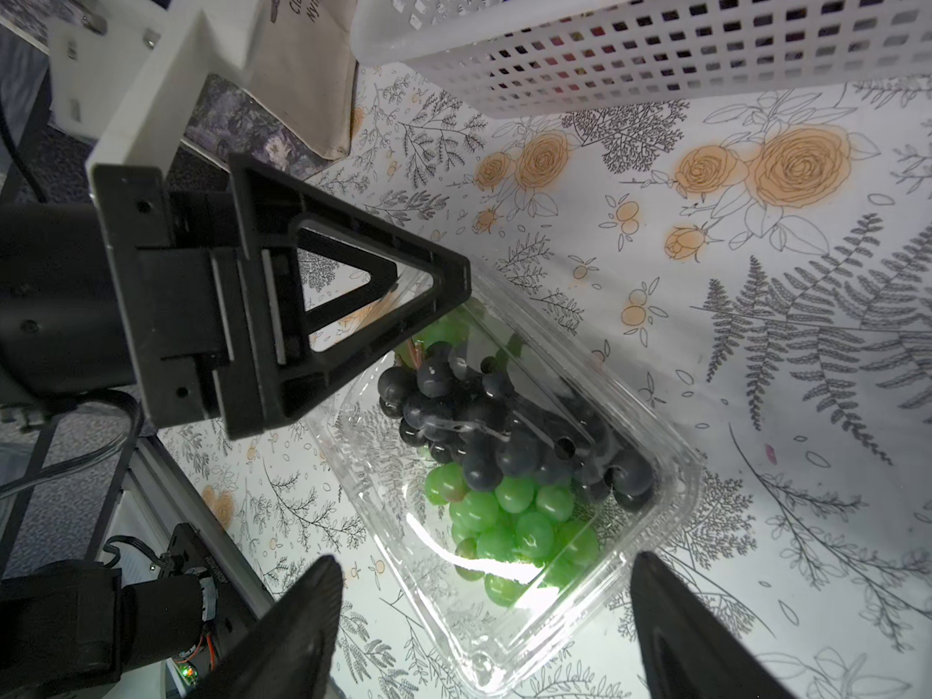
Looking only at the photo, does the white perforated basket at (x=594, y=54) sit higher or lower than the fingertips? Higher
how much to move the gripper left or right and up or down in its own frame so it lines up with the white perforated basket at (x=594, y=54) Right: 5.6cm, then up: 12.5cm
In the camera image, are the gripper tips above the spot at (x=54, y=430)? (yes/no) No
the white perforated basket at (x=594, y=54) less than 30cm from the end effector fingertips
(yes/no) Yes
